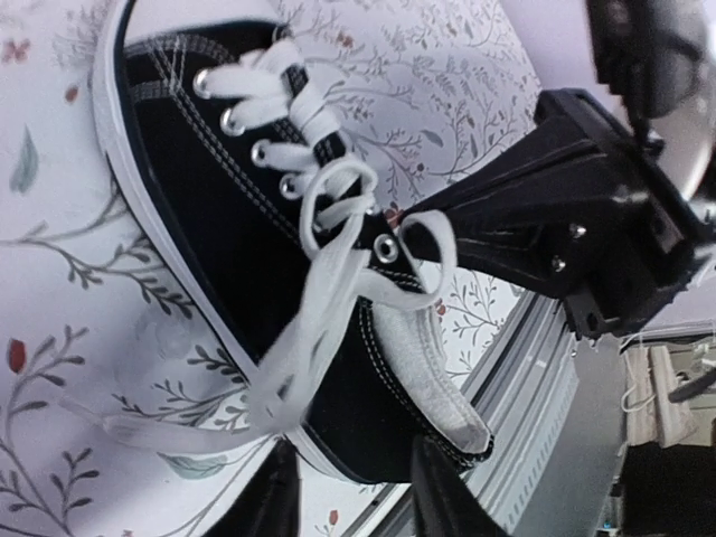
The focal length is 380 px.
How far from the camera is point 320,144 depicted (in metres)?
0.125

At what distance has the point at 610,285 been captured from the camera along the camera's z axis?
131 mm

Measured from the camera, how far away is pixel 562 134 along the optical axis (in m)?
0.124

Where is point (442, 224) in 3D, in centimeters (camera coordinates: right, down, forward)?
(2.9, -1.3, 12.5)

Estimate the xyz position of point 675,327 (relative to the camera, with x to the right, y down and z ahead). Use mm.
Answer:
(628, 126, 559)

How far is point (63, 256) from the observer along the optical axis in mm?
107

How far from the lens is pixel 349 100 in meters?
0.214

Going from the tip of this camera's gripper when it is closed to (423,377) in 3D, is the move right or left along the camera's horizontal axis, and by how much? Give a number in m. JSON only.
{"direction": "right", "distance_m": 0.027}

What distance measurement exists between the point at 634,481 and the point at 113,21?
99.0 centimetres

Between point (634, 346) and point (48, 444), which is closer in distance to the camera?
point (48, 444)

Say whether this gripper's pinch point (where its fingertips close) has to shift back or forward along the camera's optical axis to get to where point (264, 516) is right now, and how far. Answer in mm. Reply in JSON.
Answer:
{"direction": "back", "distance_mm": 33}

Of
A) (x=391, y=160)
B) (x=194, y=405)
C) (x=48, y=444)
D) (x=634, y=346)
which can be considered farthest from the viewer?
(x=634, y=346)

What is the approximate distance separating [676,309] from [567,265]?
673mm

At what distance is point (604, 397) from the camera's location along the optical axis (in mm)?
495

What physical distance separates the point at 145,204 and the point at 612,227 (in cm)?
16.2

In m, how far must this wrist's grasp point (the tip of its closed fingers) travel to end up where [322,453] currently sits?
0.048

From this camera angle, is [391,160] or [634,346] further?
[634,346]

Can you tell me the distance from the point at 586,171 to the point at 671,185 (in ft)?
0.125

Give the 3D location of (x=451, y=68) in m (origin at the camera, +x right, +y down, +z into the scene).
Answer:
(0.088, -0.178, 0.311)

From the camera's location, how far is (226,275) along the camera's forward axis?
122 mm

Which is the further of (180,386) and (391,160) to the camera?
(391,160)

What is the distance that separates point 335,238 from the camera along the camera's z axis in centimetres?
11.8

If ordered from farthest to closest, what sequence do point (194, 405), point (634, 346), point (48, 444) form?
point (634, 346)
point (194, 405)
point (48, 444)

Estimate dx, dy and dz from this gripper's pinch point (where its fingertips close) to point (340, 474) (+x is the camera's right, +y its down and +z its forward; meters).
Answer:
(-0.006, 0.037, 0.050)

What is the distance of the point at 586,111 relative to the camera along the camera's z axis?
0.424 feet

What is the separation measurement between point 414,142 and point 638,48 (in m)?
0.182
